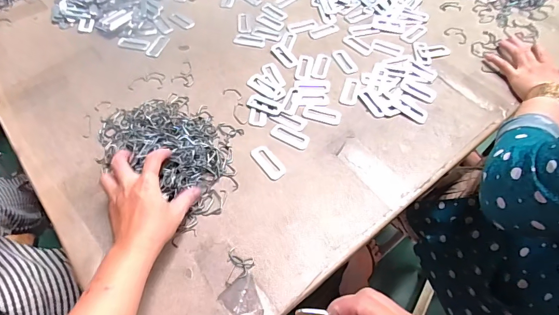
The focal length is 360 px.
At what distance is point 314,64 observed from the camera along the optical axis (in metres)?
0.64

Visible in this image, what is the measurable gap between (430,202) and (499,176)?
0.799 ft

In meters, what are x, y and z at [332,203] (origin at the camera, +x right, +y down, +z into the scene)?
(0.072, 0.063, 0.490)

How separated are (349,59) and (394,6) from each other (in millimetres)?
182

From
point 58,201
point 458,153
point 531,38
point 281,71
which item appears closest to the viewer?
point 58,201

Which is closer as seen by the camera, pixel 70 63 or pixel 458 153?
pixel 458 153

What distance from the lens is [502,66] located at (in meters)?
0.63

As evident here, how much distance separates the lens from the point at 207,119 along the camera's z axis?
56.6 centimetres

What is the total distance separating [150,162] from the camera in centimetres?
43.8

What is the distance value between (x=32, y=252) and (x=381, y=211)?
0.54 meters

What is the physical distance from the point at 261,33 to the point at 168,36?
0.581ft

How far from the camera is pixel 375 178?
0.52 m

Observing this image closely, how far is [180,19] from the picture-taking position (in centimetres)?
70.7

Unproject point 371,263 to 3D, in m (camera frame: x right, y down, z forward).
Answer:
(0.267, 0.309, 1.044)

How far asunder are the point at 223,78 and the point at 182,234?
0.28 metres

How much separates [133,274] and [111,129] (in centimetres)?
27.3

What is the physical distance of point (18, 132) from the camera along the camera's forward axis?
54.5 cm

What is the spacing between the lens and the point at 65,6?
0.71 meters

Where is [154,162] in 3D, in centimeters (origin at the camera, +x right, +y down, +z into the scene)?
(-15.6, 0.6, 44.1)

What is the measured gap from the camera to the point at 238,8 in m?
0.73

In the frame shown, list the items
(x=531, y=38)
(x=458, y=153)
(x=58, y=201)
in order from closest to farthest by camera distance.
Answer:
(x=58, y=201)
(x=458, y=153)
(x=531, y=38)

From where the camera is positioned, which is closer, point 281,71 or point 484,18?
point 281,71
